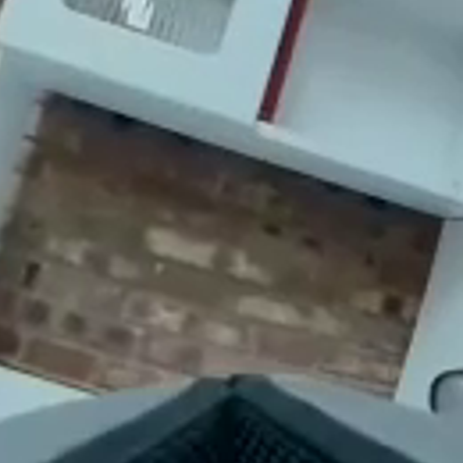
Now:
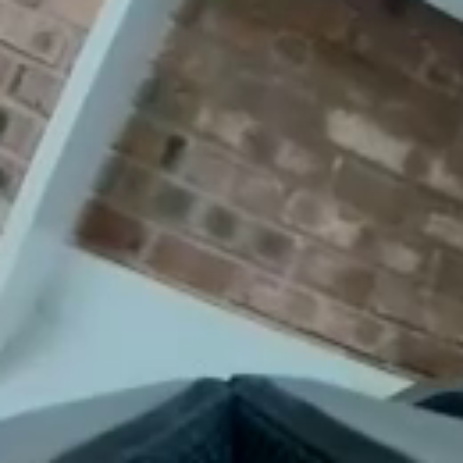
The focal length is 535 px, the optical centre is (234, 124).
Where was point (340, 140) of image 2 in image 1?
[158, 250]
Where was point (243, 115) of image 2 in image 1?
[82, 240]
